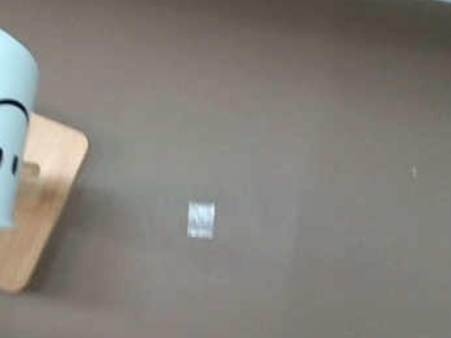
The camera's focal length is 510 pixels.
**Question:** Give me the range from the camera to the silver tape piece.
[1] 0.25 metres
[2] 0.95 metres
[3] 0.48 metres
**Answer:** 3

